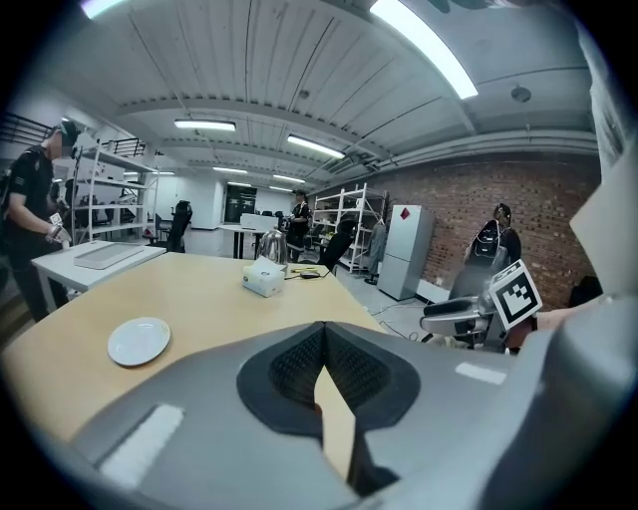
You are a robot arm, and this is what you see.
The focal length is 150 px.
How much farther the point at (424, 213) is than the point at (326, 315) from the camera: 5.1 feet.
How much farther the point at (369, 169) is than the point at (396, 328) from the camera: 6.1 feet.
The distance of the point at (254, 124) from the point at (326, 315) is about 11.9 feet.
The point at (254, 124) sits 7.7 feet from the camera.
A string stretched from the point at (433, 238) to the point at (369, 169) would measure 7.4 feet.
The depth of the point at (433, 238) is 7.4 feet.
